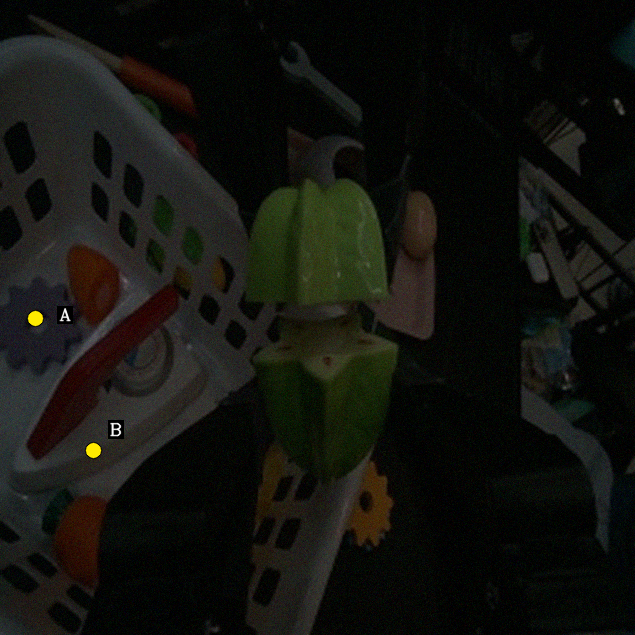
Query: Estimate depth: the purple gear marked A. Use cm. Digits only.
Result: 27.8
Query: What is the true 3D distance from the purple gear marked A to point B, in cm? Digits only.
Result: 9.5
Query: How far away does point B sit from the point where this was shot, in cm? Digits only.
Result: 24.1
